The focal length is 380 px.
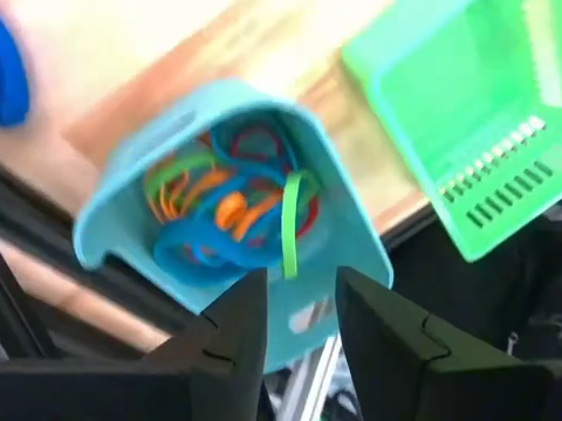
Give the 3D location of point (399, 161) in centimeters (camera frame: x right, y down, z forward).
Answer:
(7.6, -3.1, 24.6)

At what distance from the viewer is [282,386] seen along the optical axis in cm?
24.3

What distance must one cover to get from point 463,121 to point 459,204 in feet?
0.174

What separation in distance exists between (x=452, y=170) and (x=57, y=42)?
0.228 meters

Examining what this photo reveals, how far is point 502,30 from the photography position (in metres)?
0.212

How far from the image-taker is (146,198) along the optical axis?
192 millimetres

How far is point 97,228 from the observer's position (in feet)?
0.484

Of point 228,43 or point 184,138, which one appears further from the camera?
point 228,43

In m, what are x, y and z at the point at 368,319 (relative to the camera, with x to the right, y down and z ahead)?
(0.019, 0.024, 0.082)

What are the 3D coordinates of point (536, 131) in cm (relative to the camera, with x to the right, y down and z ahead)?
(15.8, -4.9, 23.7)

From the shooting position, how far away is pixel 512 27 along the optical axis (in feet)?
0.692

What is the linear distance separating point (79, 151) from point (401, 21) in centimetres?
15.9

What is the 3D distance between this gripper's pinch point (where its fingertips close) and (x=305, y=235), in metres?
0.138

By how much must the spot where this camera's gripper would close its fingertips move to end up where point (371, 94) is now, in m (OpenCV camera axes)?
(0.028, -0.064, 0.036)

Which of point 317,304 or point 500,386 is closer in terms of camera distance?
point 500,386

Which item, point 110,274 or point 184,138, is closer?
point 184,138

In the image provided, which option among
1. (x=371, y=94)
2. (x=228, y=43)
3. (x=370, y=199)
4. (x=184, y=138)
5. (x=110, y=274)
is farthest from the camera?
(x=370, y=199)

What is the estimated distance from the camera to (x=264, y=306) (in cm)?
8.7

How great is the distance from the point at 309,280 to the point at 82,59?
17.3 centimetres

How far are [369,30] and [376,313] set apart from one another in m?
0.151

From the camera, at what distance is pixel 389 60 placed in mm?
142

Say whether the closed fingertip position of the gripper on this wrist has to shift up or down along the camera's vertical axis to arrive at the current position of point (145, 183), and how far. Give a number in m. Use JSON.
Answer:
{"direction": "up", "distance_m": 0.034}

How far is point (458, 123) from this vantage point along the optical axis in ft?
0.794

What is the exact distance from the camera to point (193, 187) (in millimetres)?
187

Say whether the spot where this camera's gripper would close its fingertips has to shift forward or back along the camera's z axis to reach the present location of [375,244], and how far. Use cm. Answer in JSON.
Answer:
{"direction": "forward", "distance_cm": 8.4}

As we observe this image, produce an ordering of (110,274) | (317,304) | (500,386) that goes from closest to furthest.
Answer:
1. (500,386)
2. (110,274)
3. (317,304)

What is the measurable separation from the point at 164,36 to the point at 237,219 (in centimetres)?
8.9
